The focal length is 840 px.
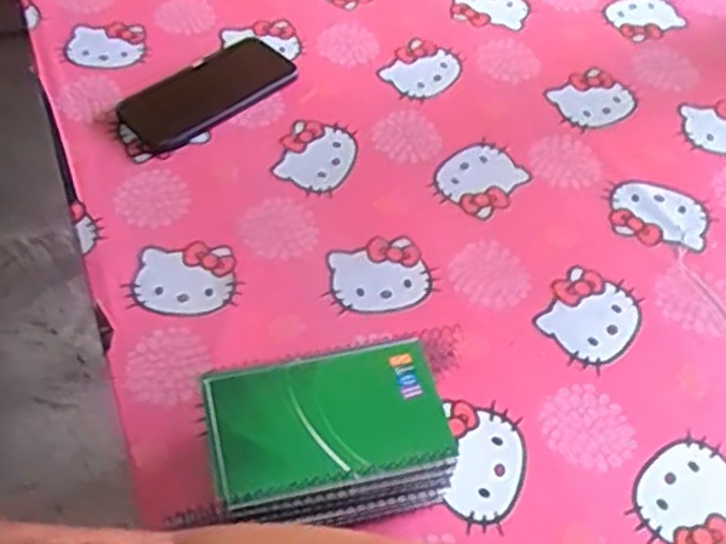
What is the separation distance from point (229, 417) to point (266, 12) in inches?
21.94

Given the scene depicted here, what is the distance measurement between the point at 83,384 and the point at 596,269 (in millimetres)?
1170

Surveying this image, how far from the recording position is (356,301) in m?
0.654

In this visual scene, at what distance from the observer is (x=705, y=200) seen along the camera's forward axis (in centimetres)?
72.9

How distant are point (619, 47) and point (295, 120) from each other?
346mm

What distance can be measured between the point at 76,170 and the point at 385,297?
11.64 inches

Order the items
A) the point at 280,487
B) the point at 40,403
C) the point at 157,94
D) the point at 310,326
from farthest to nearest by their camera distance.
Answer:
the point at 40,403 → the point at 157,94 → the point at 310,326 → the point at 280,487

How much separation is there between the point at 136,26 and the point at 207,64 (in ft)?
0.367

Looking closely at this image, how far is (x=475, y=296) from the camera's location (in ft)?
2.170

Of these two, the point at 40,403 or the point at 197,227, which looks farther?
the point at 40,403

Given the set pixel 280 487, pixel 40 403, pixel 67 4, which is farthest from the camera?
pixel 40 403

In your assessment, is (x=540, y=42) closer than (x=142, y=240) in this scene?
No

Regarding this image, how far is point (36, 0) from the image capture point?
0.886 meters

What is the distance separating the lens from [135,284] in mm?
656

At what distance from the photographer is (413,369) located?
502mm

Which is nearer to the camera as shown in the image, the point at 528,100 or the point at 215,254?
the point at 215,254

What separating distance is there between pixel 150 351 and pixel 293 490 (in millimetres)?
206

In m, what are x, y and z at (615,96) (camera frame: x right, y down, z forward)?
(0.242, -0.169, 0.812)

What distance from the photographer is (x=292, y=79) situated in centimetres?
81.7

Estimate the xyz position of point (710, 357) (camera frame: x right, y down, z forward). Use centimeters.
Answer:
(26.0, 6.4, 62.7)

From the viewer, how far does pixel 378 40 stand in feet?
2.802

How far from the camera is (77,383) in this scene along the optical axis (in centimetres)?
157.5

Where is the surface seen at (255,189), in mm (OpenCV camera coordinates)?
(-93, -71, 721)
